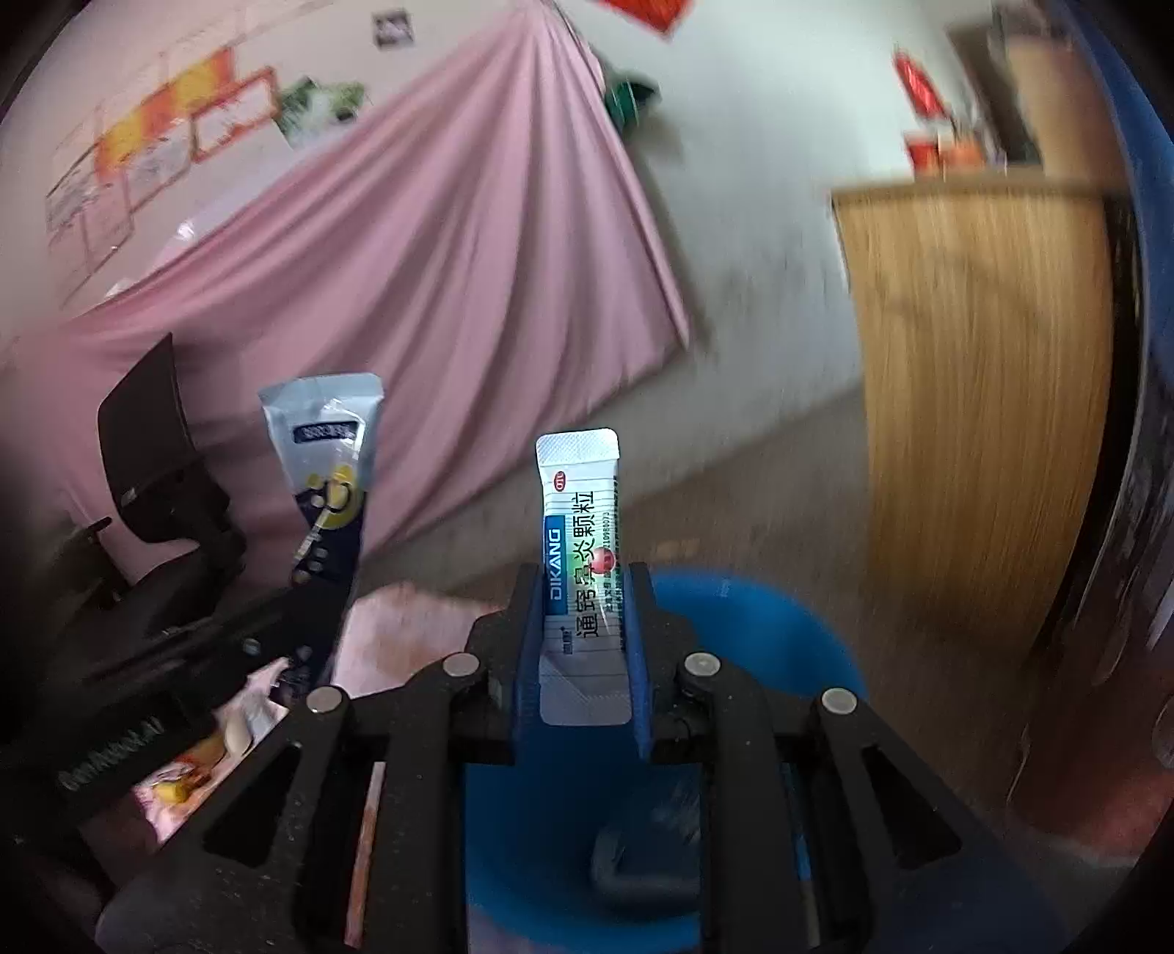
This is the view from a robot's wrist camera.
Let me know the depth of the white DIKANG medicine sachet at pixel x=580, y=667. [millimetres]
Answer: 103mm.
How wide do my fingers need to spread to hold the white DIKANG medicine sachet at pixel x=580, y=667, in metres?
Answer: 0.019m.
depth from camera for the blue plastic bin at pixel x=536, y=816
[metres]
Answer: 0.279m.
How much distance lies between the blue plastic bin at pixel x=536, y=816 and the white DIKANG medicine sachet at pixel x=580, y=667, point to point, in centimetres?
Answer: 29.2cm.
